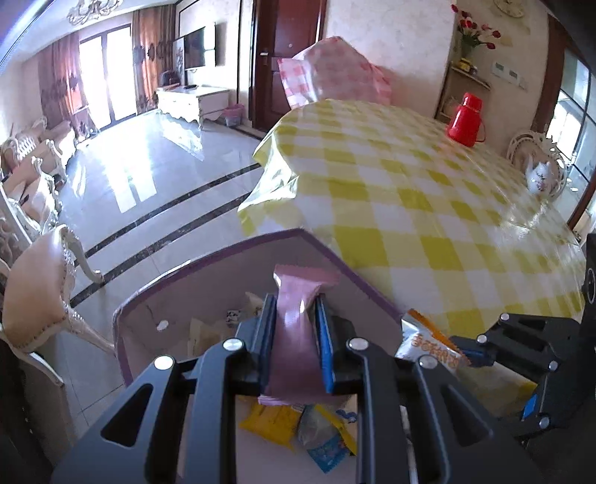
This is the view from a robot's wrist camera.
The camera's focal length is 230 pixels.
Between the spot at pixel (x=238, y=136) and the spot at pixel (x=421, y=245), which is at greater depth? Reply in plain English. In this photo, of the spot at pixel (x=238, y=136) and the spot at pixel (x=421, y=245), the more distant one is the spot at pixel (x=238, y=136).
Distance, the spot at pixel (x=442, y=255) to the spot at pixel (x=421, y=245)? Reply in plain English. Going straight from the spot at pixel (x=442, y=255) to the spot at pixel (x=421, y=245) covers 3.3 cm.
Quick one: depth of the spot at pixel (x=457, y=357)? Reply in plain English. The z-distance from the camera to the spot at pixel (x=457, y=357) is 10.5 cm.
